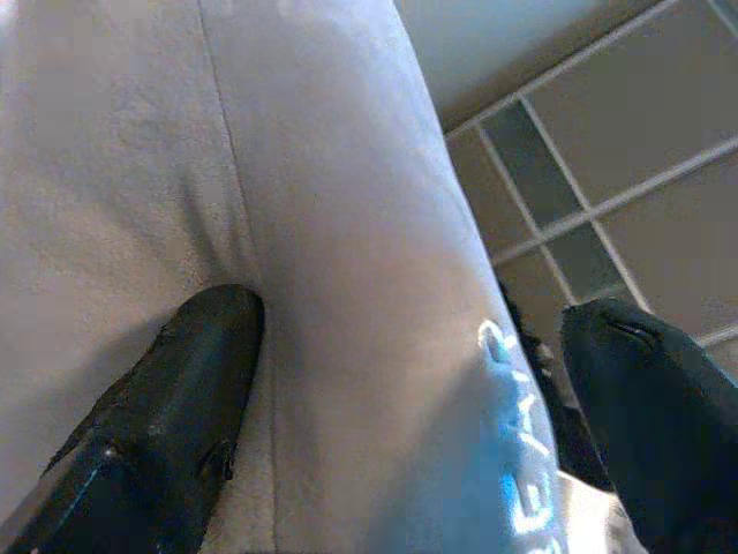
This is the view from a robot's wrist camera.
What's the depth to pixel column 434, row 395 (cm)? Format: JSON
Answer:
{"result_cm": 8.5}
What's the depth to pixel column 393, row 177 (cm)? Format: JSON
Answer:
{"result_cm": 10.1}
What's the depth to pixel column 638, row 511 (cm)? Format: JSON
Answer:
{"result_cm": 7.6}
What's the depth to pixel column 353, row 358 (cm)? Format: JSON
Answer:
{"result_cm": 8.9}
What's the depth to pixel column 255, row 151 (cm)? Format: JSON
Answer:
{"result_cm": 10.2}
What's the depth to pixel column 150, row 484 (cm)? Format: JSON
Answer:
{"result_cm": 6.1}
